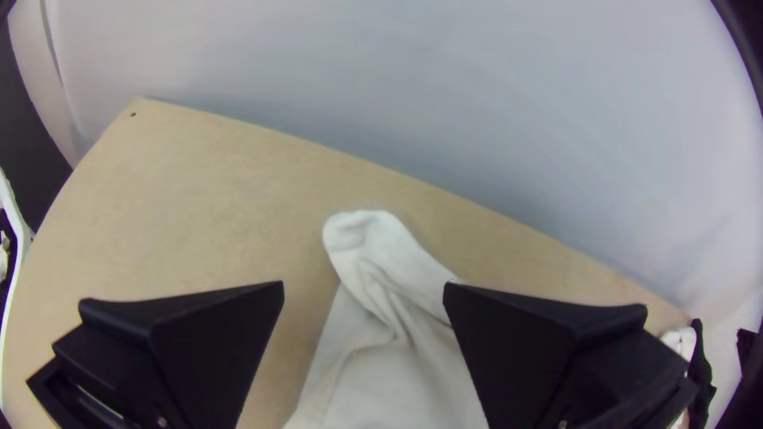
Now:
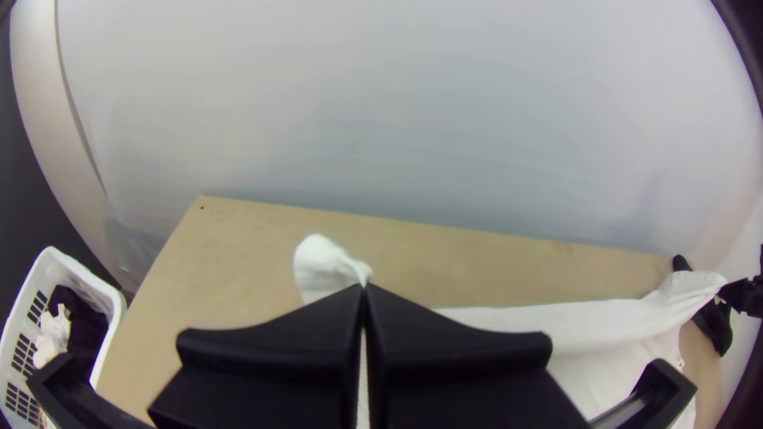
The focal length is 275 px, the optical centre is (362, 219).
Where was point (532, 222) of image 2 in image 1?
[597, 231]
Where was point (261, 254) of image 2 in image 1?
[177, 202]
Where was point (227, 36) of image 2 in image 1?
out of view
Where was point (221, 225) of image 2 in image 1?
[143, 143]
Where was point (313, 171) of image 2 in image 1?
[296, 69]
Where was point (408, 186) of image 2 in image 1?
[454, 126]
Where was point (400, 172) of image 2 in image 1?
[448, 100]
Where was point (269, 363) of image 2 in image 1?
on the gripper
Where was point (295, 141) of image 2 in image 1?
[273, 13]
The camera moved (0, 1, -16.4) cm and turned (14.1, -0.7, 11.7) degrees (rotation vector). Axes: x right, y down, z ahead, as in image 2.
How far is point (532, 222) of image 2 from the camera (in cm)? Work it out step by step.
Same point in image 1: (597, 231)
Lens distortion: too large to triangulate
Estimated depth ≈ 39.1 cm
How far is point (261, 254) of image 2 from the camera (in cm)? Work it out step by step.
Same point in image 1: (177, 202)
Lens distortion: too large to triangulate
Estimated depth ≈ 32.4 cm
